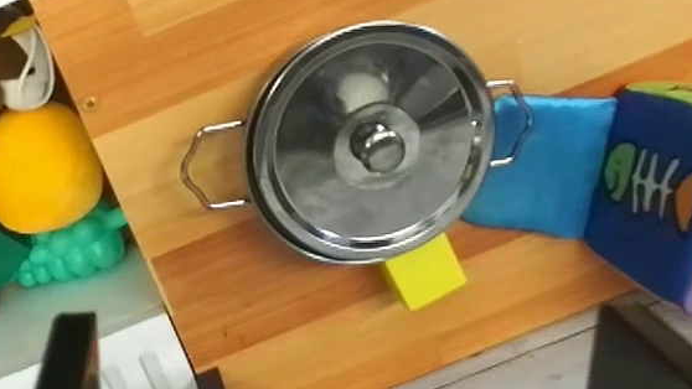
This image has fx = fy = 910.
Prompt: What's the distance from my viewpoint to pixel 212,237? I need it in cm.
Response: 39.7 centimeters, roughly.

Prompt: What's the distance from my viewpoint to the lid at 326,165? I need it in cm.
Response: 38.7 centimeters, roughly.

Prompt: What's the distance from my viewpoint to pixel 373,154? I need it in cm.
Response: 38.3 centimeters, roughly.

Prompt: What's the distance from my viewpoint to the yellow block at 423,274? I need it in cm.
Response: 42.0 centimeters, roughly.

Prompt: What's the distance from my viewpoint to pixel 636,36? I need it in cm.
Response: 42.1 centimeters, roughly.

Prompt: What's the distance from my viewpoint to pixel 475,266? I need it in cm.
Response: 44.0 centimeters, roughly.

